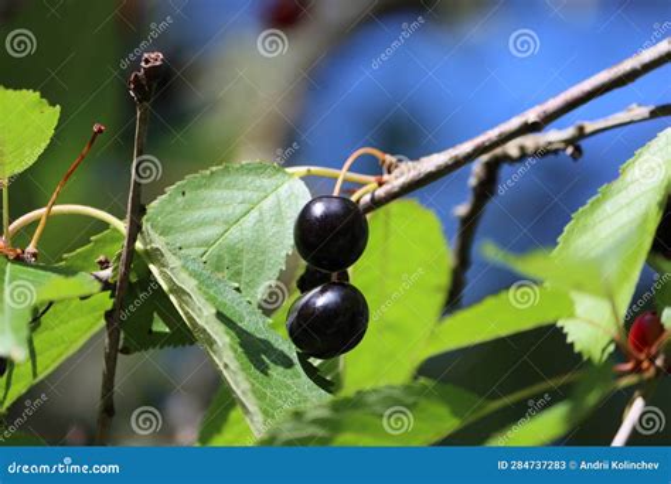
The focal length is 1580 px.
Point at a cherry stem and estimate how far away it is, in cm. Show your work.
Location: (61, 186)
Opposite edges: (26, 251), (99, 125)
Span in pixels = √((99 - 26)² + (251 - 125)²) = 146 px
Actual span ≈ 3.1 cm
Distance from the camera = focal length × actual span / span in pixels = 1580 × 3.1 / 146 = 33.5 cm
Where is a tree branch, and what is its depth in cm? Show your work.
Location: (133, 228)
Opposite edges: (102, 443), (150, 53)
Span in pixels = √((150 - 102)² + (443 - 53)²) = 393 px
Actual span ≈ 7.5 cm
Distance from the camera = focal length × actual span / span in pixels = 1580 × 7.5 / 393 = 30.2 cm
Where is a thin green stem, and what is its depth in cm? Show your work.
Location: (65, 211)
Opposite edges: (7, 228), (119, 220)
Span in pixels = √((119 - 7)² + (228 - 220)²) = 112 px
Actual span ≈ 2.5 cm
Distance from the camera = focal length × actual span / span in pixels = 1580 × 2.5 / 112 = 35.3 cm
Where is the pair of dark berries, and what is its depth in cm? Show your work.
Location: (329, 279)
Opposite edges: (324, 358), (333, 197)
Span in pixels = √((333 - 324)² + (358 - 197)²) = 161 px
Actual span ≈ 3.7 cm
Distance from the camera = focal length × actual span / span in pixels = 1580 × 3.7 / 161 = 36.3 cm
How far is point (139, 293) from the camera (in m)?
0.36
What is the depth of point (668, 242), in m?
0.36
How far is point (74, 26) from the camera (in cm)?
44.7
